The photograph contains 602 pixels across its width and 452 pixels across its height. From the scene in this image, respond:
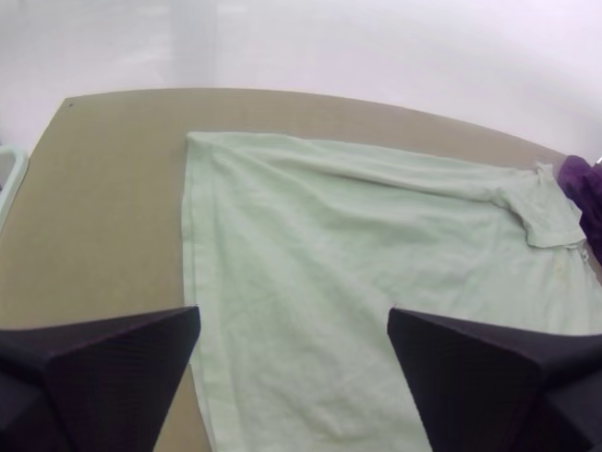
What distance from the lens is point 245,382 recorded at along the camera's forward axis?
0.230 metres

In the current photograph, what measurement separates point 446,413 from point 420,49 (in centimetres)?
60.2

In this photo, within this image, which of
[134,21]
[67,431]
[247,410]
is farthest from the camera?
[134,21]

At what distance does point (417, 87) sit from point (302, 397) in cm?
58.7

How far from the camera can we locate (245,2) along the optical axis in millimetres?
417

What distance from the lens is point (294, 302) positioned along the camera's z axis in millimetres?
271

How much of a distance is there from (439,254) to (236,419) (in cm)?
25.9

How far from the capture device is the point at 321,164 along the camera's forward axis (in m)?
0.376

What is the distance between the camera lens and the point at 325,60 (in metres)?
0.521

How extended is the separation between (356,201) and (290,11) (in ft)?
1.133

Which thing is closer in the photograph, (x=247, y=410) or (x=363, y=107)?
(x=247, y=410)

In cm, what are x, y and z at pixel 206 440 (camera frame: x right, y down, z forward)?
(-7.3, 16.6, 19.9)

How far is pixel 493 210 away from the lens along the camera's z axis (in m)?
0.396

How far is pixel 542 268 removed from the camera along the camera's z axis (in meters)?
0.354

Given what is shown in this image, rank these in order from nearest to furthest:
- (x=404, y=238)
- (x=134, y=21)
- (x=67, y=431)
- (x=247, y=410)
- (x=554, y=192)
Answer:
(x=67, y=431)
(x=247, y=410)
(x=404, y=238)
(x=134, y=21)
(x=554, y=192)

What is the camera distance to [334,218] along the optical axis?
33.7 centimetres

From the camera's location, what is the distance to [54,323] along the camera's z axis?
219 mm

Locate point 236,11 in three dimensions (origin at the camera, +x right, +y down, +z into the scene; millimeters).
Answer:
(-102, -353, 430)

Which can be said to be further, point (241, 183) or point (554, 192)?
point (554, 192)

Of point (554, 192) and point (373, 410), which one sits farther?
point (554, 192)

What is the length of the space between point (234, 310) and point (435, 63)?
1.850 feet

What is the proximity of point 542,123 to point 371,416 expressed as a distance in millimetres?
825

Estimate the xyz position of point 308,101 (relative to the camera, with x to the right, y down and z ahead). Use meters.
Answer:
(0.012, -0.186, 0.451)
